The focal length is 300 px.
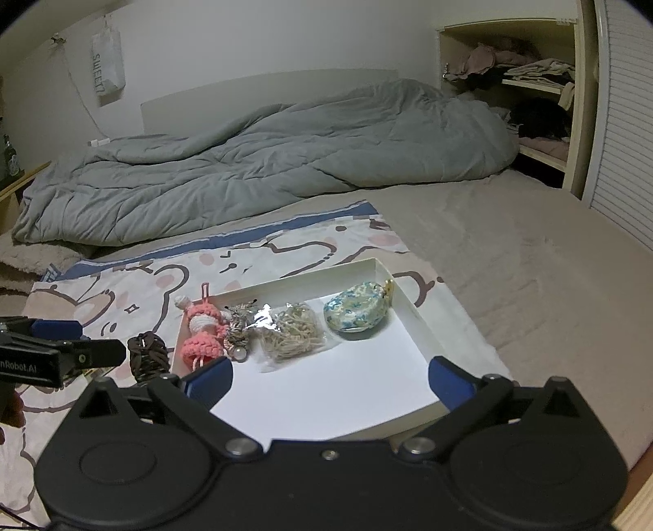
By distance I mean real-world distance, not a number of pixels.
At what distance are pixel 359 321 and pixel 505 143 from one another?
0.93 metres

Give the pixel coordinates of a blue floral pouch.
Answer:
(355,310)

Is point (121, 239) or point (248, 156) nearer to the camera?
point (121, 239)

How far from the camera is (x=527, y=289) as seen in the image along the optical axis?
468 mm

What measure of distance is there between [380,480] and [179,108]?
1393mm

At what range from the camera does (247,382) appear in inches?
14.25

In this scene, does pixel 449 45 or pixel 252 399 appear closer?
pixel 252 399

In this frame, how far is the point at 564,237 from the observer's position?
58.0 centimetres

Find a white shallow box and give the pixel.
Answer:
(420, 314)

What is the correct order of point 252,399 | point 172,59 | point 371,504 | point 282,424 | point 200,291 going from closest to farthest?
point 371,504 → point 282,424 → point 252,399 → point 200,291 → point 172,59

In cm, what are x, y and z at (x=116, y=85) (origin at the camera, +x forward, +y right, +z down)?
(79.7, -88.3, -80.8)

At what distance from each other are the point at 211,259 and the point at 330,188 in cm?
41.5

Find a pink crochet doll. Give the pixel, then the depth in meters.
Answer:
(202, 331), 0.392 meters

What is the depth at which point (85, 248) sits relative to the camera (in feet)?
2.30

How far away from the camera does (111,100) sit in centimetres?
87.2

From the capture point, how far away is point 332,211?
755 millimetres

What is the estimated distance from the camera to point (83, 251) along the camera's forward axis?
2.289ft

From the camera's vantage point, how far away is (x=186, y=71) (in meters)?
0.92

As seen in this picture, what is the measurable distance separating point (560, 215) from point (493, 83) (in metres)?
0.65

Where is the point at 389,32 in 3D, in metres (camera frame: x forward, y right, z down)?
(1.014, 0.255, -1.143)
